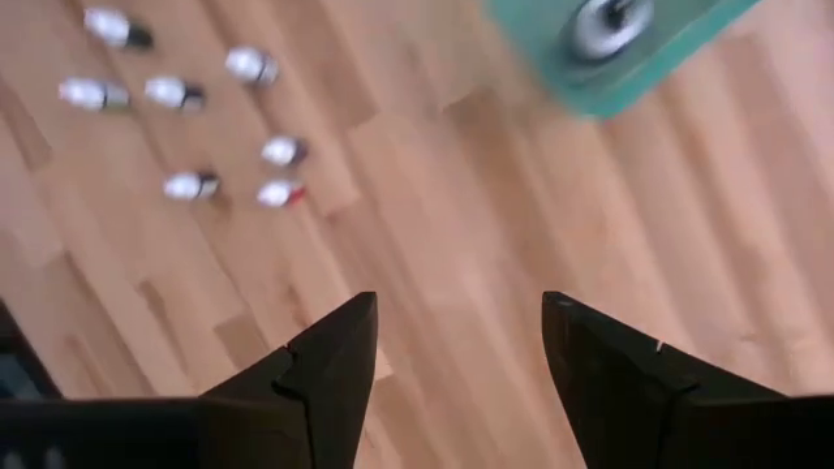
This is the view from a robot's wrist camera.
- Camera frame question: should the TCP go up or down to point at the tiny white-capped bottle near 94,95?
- Head up to aim at the tiny white-capped bottle near 94,95.
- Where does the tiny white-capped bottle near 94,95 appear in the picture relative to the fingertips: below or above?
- The tiny white-capped bottle near 94,95 appears above the fingertips in the picture.
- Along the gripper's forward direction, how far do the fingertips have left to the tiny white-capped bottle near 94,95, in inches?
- About 8.9in.
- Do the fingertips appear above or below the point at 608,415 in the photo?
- In the photo, the fingertips are above the point at 608,415.
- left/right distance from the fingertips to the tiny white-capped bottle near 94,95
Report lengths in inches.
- Best guess: 9.9in left.
